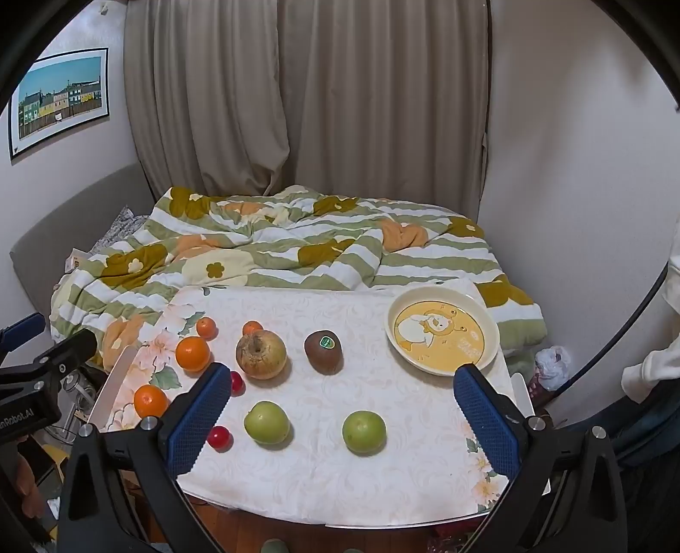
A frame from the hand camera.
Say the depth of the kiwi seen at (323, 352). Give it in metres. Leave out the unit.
0.362
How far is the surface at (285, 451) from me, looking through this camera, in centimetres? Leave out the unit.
27.3
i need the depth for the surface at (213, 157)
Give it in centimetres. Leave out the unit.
130.8
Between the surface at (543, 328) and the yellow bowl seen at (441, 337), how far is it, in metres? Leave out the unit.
0.407
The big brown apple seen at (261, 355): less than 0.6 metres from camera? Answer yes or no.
yes
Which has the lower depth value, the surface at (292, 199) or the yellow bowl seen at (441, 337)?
yellow bowl seen at (441, 337)
